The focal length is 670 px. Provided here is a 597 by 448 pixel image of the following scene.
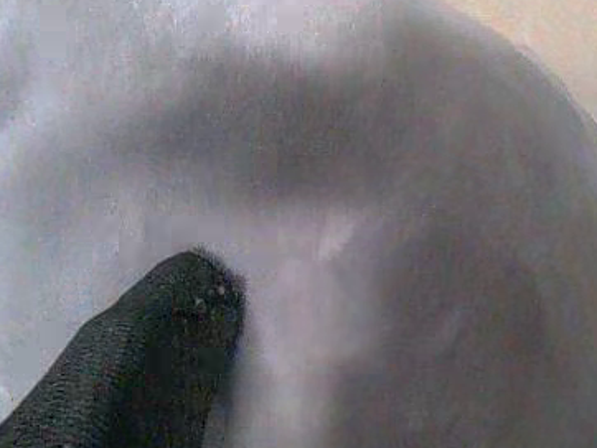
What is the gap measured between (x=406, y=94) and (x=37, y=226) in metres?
0.064

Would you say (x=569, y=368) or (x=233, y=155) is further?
(x=569, y=368)

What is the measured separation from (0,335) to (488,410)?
8.3cm

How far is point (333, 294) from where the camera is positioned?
10.3 centimetres

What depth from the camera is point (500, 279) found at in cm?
11.7

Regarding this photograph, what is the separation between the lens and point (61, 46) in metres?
0.113

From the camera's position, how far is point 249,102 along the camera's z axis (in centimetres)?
10.4

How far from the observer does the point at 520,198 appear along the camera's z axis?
12.7 cm

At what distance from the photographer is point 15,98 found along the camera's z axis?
11.4 cm

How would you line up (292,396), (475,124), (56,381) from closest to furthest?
(56,381) < (292,396) < (475,124)

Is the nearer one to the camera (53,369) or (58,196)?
(53,369)

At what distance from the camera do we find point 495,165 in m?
0.124

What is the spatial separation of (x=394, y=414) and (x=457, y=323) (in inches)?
0.74

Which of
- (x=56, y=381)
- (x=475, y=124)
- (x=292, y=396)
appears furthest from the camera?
(x=475, y=124)

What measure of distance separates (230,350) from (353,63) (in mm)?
48

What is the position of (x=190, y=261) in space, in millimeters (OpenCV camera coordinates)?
(-16, 6, 102)

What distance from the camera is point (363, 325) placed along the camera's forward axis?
4.05 inches

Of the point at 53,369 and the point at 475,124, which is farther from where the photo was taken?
the point at 475,124

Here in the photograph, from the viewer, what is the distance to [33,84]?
0.114m

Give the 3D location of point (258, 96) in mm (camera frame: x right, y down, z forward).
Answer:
(-6, -19, 103)

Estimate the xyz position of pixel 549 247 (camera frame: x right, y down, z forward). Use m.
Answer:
(0.051, 0.005, 0.132)

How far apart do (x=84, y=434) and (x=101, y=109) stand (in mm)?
60
